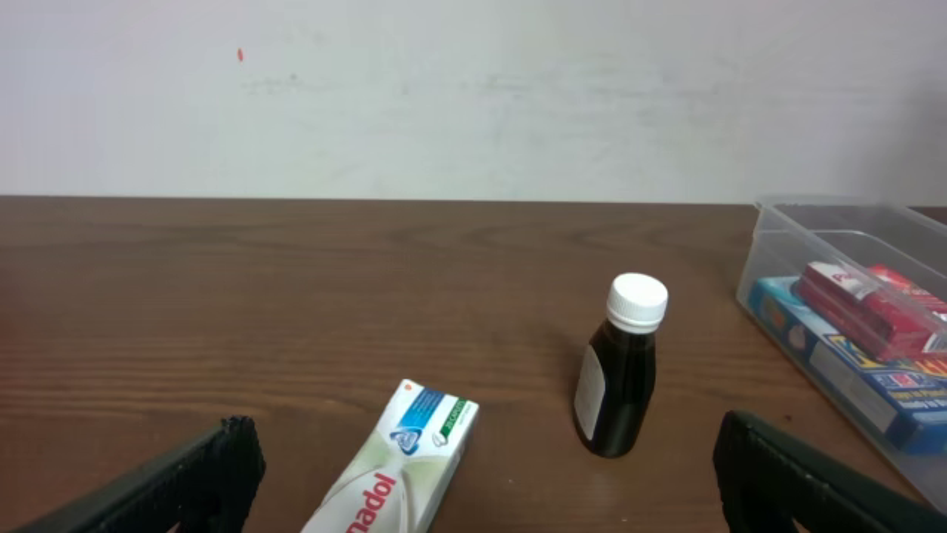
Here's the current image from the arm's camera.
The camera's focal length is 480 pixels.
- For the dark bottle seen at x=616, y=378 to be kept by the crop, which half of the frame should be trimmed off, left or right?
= left
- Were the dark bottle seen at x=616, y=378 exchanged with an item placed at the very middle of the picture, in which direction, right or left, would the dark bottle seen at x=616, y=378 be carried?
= left
